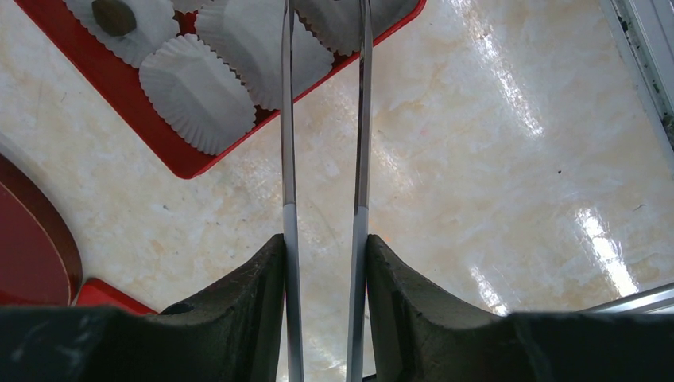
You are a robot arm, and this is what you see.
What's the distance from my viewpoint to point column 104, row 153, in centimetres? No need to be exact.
Roughly 32 centimetres from the viewpoint.
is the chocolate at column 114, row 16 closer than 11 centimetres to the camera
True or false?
false
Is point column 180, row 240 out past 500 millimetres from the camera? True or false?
false
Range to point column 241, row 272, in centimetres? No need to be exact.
Its depth is about 10 centimetres.
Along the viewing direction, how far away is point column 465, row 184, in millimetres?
276 millimetres, roughly.
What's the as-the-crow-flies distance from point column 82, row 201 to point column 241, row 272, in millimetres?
I get 356 millimetres.
